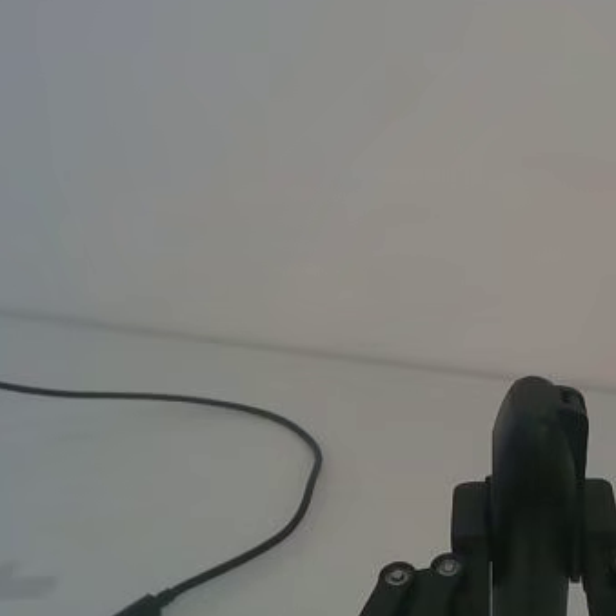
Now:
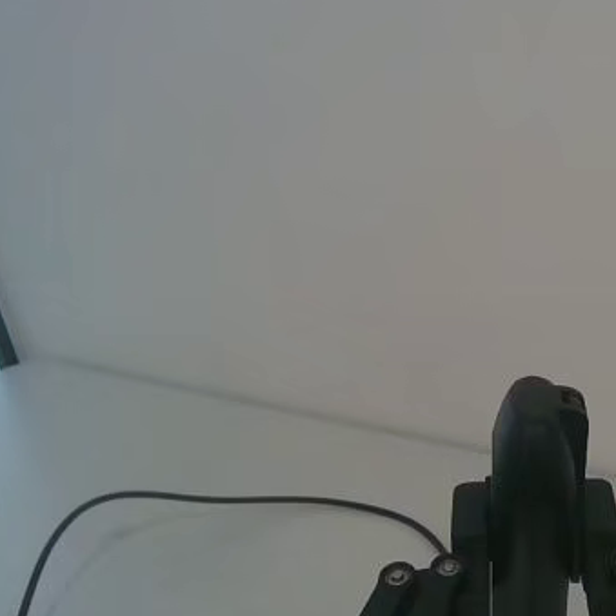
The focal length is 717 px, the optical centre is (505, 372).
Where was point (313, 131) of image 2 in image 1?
[162, 25]
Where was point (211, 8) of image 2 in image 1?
out of view
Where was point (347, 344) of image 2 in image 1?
[202, 253]
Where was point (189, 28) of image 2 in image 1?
out of view
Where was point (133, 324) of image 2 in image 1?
out of view
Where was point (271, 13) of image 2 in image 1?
out of view
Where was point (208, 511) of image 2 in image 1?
[54, 412]
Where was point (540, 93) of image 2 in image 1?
out of view
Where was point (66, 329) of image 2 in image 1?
out of view
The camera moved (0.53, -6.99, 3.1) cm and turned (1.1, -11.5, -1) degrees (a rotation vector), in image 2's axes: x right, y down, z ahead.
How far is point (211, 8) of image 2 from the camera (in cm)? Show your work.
Match in image 1: out of view, so can't triangulate
Estimated depth ≈ 55.1 cm
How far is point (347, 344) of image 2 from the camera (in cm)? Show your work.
Match in image 1: (202, 253)
Lens distortion: small
Corrected for the turn = (202, 253) rotated by (-1.1, 11.5, 1) degrees = (363, 270)
Parallax in y = 270 − 344 = -74 px
Pixels from centre = 270 − 372 = -102 px
Depth = (focal length × move down − pixels from centre × move ahead) ÷ parallax = (717 × (-6.99) − (-102) × 3.1) ÷ (-74) = (-5011.83 − (-316.2)) ÷ (-74) = -4695.63 ÷ (-74) = 63.5 cm
